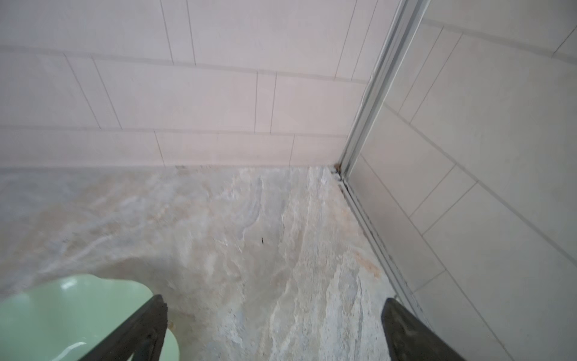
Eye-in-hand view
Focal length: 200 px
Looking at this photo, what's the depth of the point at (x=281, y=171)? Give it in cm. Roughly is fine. ~49 centimetres.
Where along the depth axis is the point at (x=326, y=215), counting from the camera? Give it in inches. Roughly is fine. ~16 inches.
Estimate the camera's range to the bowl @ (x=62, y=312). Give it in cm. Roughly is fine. ~22 centimetres.
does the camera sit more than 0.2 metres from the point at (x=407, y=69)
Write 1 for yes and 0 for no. 1
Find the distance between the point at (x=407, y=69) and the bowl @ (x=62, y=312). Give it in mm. ~598 millimetres.
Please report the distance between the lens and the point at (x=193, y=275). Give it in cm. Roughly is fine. ~30 centimetres.
